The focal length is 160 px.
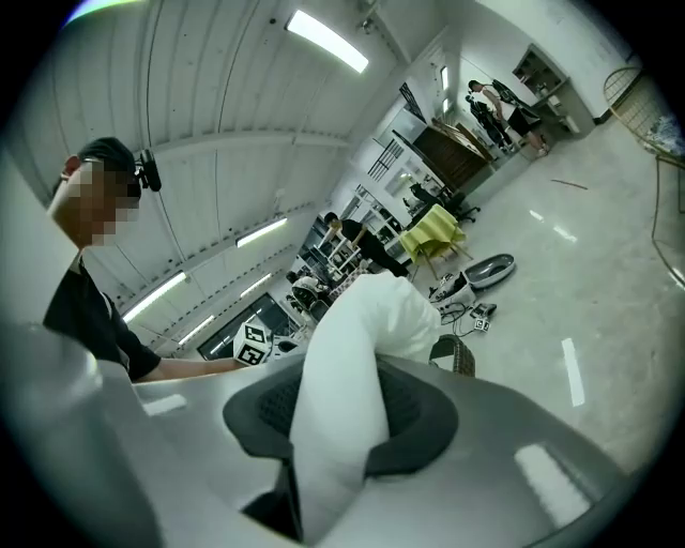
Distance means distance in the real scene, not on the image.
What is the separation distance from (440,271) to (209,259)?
12.103ft

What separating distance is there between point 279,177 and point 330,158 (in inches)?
53.37

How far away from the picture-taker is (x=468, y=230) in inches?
82.01

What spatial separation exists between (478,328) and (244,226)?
372.6cm

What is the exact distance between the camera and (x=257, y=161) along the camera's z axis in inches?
75.83

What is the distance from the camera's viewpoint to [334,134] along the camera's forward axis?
8.338 ft

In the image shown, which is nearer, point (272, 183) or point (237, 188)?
point (237, 188)

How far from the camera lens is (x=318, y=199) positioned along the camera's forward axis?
168.97 inches

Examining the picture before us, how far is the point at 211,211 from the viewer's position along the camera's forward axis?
1949mm

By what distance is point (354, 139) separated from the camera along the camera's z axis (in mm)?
2856

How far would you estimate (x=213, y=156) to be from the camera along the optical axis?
1.344 meters

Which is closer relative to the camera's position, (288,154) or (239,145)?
(239,145)

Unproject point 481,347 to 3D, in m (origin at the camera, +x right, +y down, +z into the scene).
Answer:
(0.857, 0.447, 0.758)

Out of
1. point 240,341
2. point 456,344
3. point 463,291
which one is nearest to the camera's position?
point 456,344

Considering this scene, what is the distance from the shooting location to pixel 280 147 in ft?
6.627

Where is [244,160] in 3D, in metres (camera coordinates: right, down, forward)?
(-1.317, -1.563, 1.737)

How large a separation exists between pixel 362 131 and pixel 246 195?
2629 mm

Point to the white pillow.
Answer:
[369,317]
